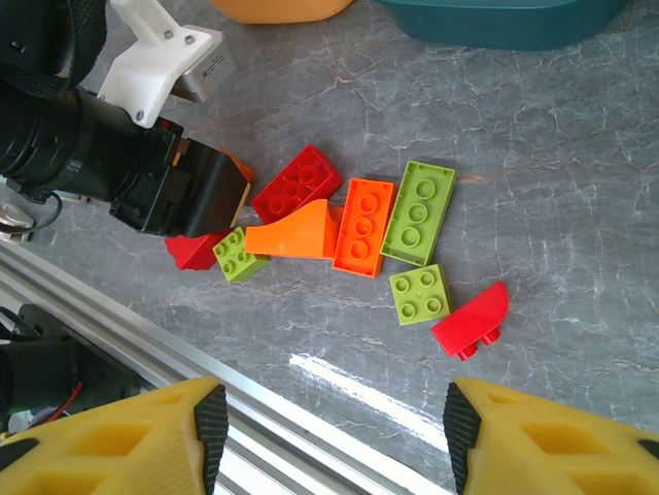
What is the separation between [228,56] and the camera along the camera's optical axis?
24.8 cm

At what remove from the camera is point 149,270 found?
375 mm

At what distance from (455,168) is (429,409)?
155mm

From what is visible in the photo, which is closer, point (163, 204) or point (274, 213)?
point (163, 204)

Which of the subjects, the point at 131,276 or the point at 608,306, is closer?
the point at 608,306

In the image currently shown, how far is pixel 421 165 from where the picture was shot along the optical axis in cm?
25.7

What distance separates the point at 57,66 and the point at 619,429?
0.723 ft

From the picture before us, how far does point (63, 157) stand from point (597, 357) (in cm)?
29.8

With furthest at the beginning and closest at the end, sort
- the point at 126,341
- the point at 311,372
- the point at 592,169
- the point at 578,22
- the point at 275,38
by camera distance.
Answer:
1. the point at 126,341
2. the point at 275,38
3. the point at 311,372
4. the point at 592,169
5. the point at 578,22

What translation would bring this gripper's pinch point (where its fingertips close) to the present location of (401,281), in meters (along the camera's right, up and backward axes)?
(0.041, 0.012, -0.157)

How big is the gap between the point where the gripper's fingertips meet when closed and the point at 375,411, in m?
0.195

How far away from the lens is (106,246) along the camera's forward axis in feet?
1.330

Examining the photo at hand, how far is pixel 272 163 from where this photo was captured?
326 mm

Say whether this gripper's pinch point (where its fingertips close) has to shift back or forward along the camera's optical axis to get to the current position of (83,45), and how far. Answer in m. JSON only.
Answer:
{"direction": "forward", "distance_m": 0.076}

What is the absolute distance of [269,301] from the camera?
31.4 cm

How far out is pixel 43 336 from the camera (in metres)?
0.420

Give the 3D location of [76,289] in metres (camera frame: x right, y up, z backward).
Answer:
(-0.271, -0.048, -0.421)

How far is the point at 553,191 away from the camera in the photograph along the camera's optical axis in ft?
0.773

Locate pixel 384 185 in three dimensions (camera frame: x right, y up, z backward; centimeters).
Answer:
(3.4, 3.9, -27.0)

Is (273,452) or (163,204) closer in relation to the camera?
(163,204)

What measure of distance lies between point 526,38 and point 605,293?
0.488 feet

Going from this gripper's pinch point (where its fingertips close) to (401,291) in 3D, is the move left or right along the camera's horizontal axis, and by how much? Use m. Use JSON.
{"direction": "right", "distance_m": 0.041}

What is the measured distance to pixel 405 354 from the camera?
0.868ft

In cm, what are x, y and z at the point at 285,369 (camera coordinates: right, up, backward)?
(-3.6, -9.4, -30.2)

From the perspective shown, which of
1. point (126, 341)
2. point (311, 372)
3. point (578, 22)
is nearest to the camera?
point (578, 22)

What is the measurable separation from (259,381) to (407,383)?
0.117 m

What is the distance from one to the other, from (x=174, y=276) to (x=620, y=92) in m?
0.353
